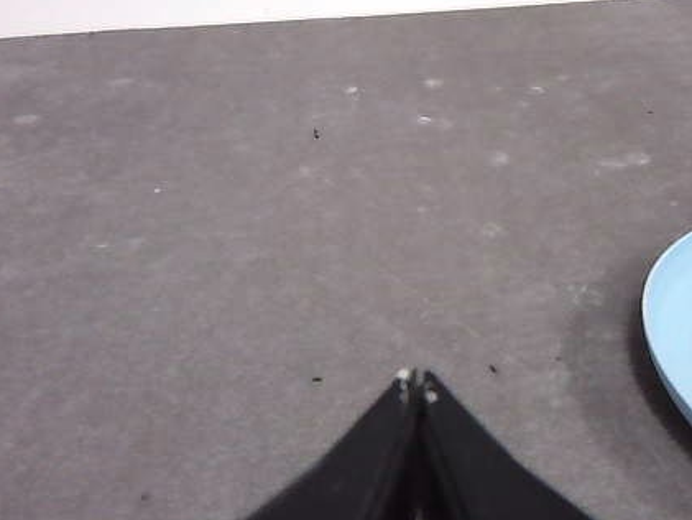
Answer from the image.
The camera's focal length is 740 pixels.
As the crow flies, the surface at [465, 163] to the surface at [163, 504] is 27.8cm.
As the crow flies, the surface at [512, 175] to the surface at [556, 186] is 2.9cm.
As the crow flies, the surface at [584, 507] to the surface at [132, 168] is 34.6cm.
The camera is separated from the surface at [584, 507] by 24.5cm.
The z-distance from the camera to the surface at [465, 163] is 45.9cm.
Given the surface at [512, 175] and the surface at [209, 362], the farther one from the lens is the surface at [512, 175].
